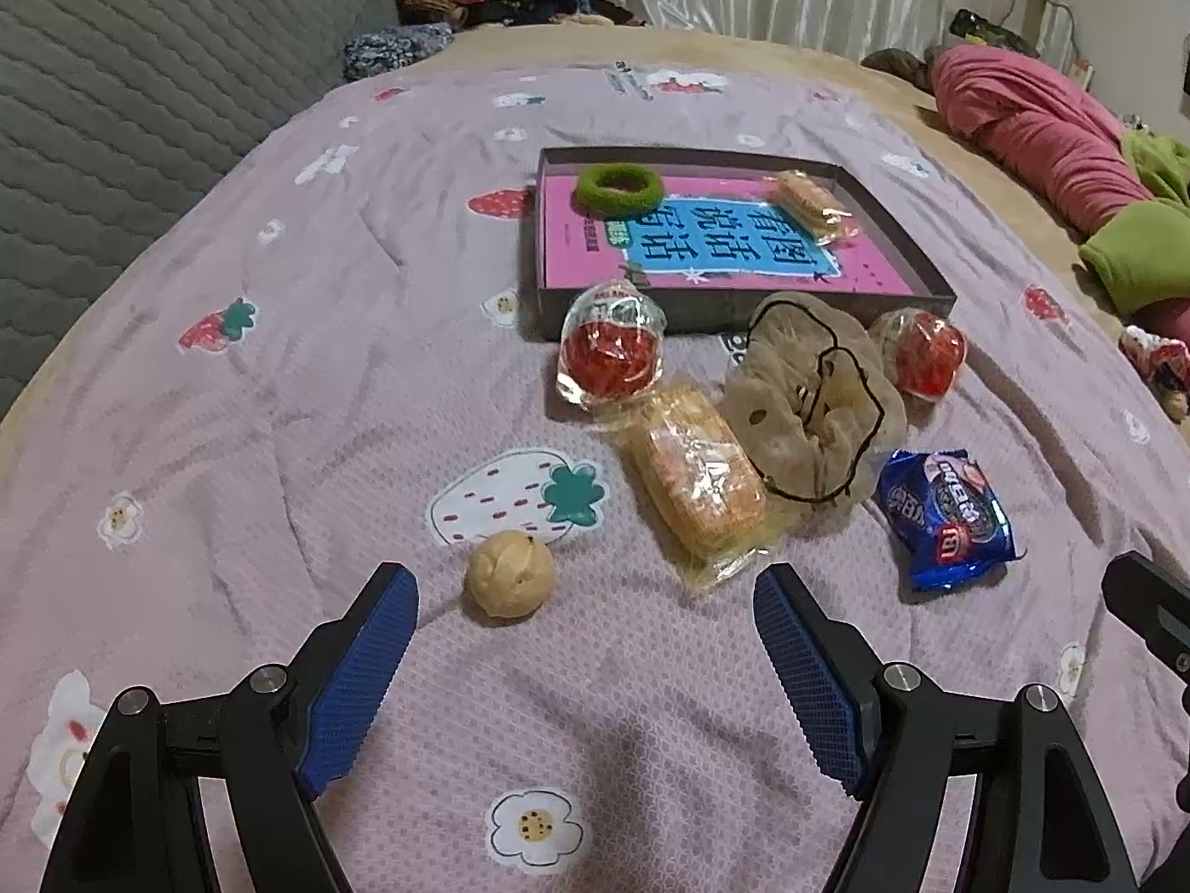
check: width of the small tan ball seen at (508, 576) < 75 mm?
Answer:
Yes.
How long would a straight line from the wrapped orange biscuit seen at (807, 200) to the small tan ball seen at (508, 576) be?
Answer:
391 mm.
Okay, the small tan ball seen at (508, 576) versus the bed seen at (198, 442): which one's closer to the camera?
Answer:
The small tan ball.
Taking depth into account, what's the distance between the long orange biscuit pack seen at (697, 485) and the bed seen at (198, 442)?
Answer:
272 mm.
